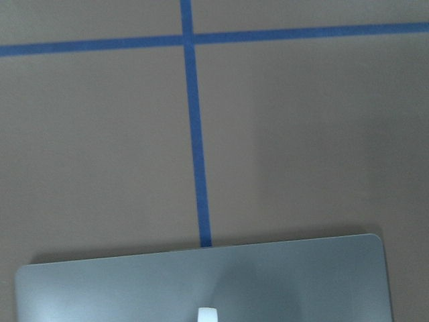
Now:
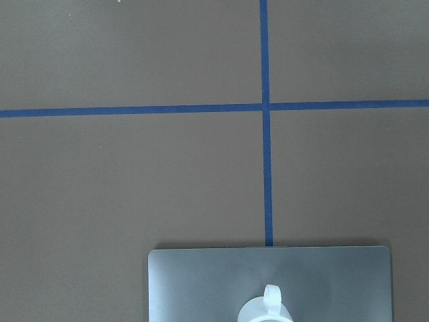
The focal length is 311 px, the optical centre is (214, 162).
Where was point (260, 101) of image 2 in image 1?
[180, 32]
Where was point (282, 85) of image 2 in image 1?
[211, 7]
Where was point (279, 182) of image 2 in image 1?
[216, 149]
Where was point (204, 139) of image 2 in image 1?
[99, 93]
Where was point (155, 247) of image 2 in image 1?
[29, 261]
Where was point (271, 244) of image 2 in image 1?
[209, 243]
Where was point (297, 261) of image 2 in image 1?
[248, 265]
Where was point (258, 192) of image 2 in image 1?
[185, 167]
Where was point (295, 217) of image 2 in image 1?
[243, 200]
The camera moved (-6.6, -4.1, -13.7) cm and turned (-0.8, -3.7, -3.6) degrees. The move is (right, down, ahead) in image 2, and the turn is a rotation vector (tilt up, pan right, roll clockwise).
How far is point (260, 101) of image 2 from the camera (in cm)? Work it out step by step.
Match in image 1: (180, 32)
Lens distortion: small
With the camera's turn undone = (180, 32) rotated by (0.8, 3.7, 3.6) degrees = (208, 26)
Disparity in y = 26 - 101 = -75 px
Pixels from centre = 26 - 162 = -136 px
Depth = (focal length × move down - pixels from centre × move ahead) / disparity = (311 × (-4.1) - (-136) × (-13.7)) / (-75) = (-1275.1 - 1863.2) / (-75) = -3138.3 / (-75) = 41.8 cm
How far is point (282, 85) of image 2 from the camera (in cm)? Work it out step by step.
Match in image 1: (211, 7)
Lens distortion: small
With the camera's turn undone = (211, 7) rotated by (0.8, 3.7, 3.6) degrees = (241, 2)
Disparity in y = 2 - 85 = -83 px
Pixels from centre = 2 - 162 = -160 px
Depth = (focal length × move down - pixels from centre × move ahead) / disparity = (311 × (-4.1) - (-160) × (-13.7)) / (-83) = (-1275.1 - 2192) / (-83) = -3467.1 / (-83) = 41.8 cm
